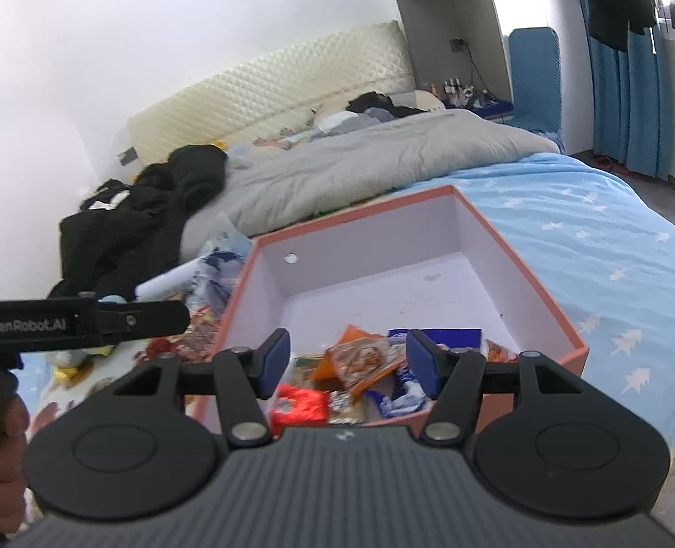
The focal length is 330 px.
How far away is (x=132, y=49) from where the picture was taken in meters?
1.463

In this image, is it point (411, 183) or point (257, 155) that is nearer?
point (411, 183)

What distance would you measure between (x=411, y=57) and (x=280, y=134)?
0.931 meters

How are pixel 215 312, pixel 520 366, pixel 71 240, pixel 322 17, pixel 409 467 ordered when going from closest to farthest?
pixel 409 467 < pixel 520 366 < pixel 215 312 < pixel 71 240 < pixel 322 17

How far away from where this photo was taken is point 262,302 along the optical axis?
0.442 m

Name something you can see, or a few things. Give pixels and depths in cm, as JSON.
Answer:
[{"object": "blue star-print sheet", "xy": [587, 231], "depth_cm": 42.8}]

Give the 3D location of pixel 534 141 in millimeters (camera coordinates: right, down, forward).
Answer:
(495, -328, 674)

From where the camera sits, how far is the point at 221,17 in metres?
1.458

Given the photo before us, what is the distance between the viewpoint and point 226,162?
0.907m

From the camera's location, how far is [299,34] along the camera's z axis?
157.9 centimetres

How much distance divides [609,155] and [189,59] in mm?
2769

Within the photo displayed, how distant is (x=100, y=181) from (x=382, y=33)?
7.096ft

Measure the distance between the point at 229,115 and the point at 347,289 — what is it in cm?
167.4

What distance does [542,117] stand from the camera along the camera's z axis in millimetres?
1265

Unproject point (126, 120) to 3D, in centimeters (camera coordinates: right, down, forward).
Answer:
(-143.0, -100.5, 171.2)

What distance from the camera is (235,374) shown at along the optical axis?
3.22 inches

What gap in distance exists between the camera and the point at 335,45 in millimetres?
1578
